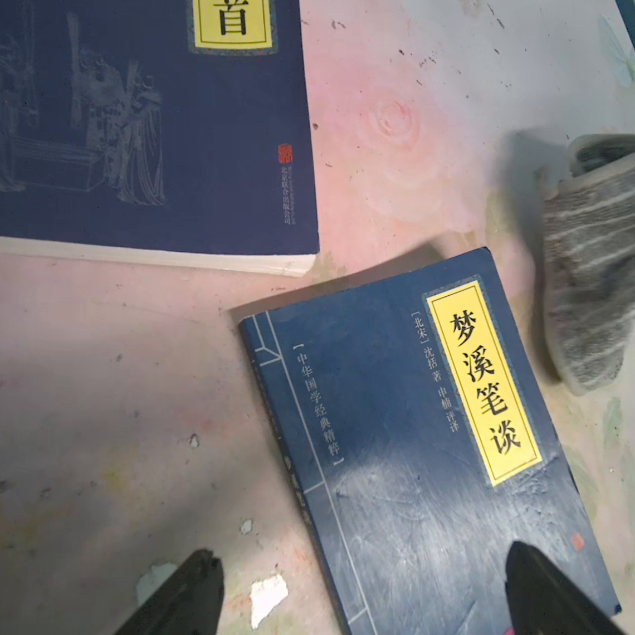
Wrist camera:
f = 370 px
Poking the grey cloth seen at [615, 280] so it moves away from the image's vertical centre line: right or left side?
left
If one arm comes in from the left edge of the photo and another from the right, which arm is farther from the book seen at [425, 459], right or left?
left
